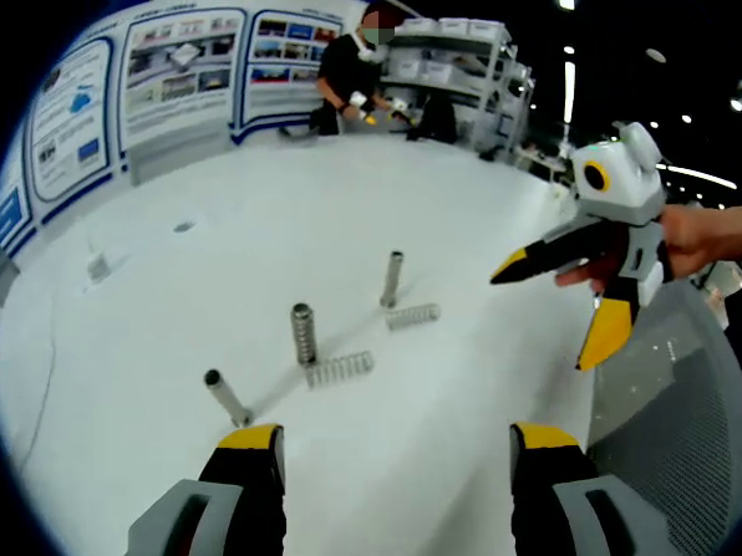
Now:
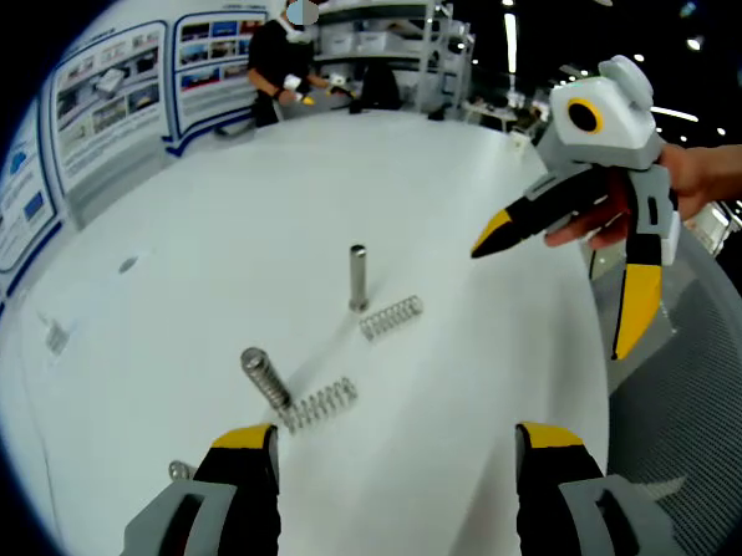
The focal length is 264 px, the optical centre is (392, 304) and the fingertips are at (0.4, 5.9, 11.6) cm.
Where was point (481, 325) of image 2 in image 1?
[487, 338]
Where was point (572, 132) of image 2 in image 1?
[586, 189]
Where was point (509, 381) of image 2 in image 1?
[504, 389]
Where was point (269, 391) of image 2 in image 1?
[304, 342]
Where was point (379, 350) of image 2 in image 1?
[397, 340]
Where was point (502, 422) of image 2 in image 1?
[495, 425]
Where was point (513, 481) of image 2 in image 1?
[506, 482]
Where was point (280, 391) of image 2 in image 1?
[311, 348]
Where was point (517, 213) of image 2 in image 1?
[532, 252]
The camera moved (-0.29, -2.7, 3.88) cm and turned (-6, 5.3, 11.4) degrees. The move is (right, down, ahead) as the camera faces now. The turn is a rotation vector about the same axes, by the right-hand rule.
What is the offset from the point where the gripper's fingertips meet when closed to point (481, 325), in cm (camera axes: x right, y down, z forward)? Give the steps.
Same point in image 1: (487, 338)
Lens distortion: small
Without the rotation = (487, 338) rotated by (6, -5.3, -11.4) degrees = (462, 293)
Disparity in y = 293 - 325 = -32 px
Pixels from centre = 293 - 304 = -11 px
Depth = (focal length · move down - pixels from centre · move ahead) / disparity = (264 · (-2.7) - (-11) · 3.88) / (-32) = (-712.8 - (-42.68)) / (-32) = -670.12 / (-32) = 20.9 cm
Right of the camera ≈ 7.3 cm
Down from the camera ≈ 1.7 cm
From the fingertips = (right, down, depth) - fingertips = (7.3, 1.7, 20.9) - (0.4, 5.9, 11.6) = (6.9, -4.2, 9.3) cm
Would the fingertips close on that exact spot? no
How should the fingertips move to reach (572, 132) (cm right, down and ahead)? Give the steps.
Same point in image 1: (586, 189)
Lens distortion: too large to triangulate
Estimated depth ≈ 12.1 cm
Right of the camera ≈ 12.4 cm
Down from the camera ≈ -11.8 cm
From the fingertips = (right, down, depth) - fingertips = (12.4, -11.8, 12.1) - (0.4, 5.9, 11.6) = (12.0, -17.7, 0.5) cm
Would the fingertips close on that exact spot? no
